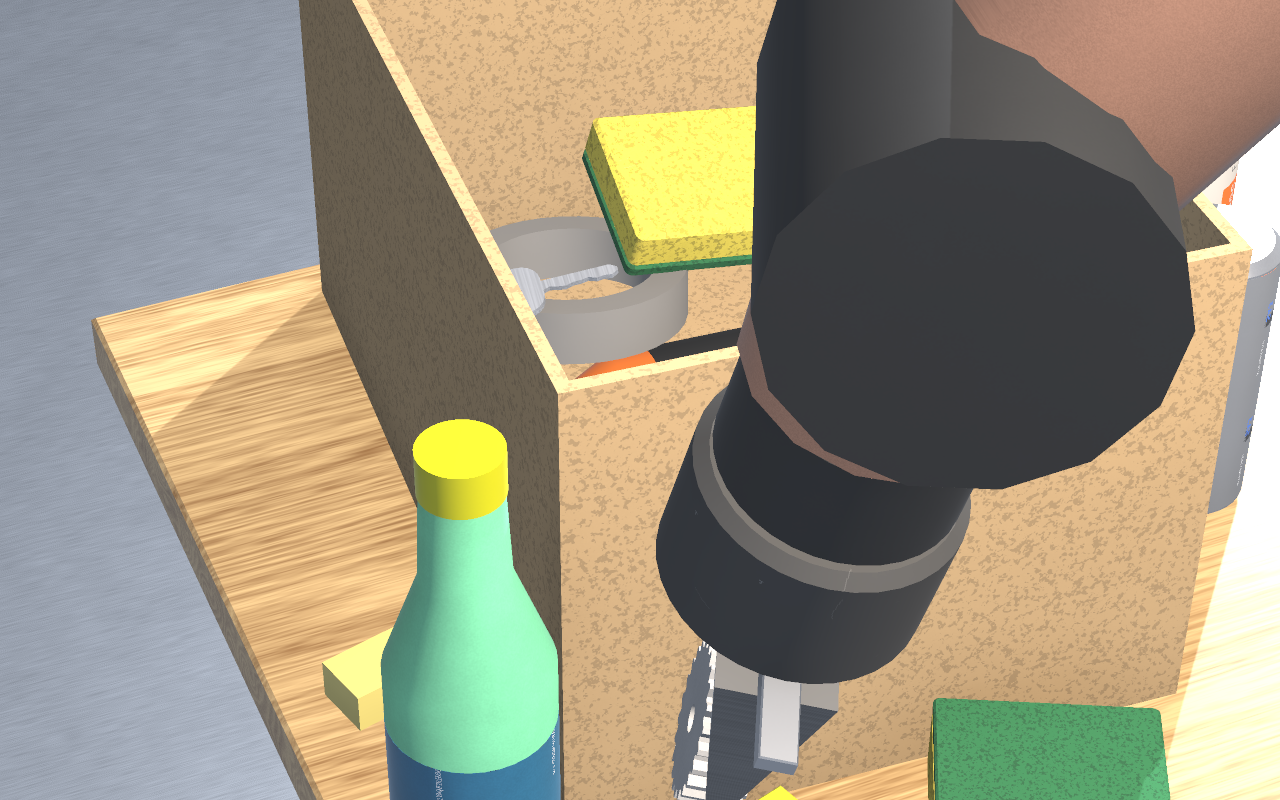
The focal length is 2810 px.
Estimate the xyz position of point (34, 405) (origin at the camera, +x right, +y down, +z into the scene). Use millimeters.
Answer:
(-566, 5, 2623)

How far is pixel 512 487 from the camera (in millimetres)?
1029

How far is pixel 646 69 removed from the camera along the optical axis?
1328 millimetres

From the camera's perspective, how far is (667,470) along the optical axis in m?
0.969

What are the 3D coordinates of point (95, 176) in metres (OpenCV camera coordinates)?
(-0.568, -0.233, 2.925)

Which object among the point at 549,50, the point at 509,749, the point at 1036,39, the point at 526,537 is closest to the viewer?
the point at 1036,39

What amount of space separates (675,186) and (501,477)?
14.30 inches

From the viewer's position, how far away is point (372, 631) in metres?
1.162

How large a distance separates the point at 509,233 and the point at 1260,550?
0.360 metres

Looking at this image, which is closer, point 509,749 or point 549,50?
point 509,749

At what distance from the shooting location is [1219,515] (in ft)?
4.012

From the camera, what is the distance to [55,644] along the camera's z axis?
93.27 inches

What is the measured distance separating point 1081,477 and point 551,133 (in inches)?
15.32

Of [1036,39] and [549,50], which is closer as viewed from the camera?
[1036,39]

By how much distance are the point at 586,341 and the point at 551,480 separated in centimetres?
24.1

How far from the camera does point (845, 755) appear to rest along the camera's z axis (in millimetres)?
1090

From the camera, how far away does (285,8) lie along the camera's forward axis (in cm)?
319.6

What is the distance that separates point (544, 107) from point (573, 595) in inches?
15.43

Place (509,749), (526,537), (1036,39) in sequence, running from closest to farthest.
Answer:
(1036,39) → (509,749) → (526,537)

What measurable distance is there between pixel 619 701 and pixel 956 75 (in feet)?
1.419

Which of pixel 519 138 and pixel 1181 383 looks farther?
pixel 519 138

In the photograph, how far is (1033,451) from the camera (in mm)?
682

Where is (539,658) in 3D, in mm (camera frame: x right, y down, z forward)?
(-34, 86, 935)
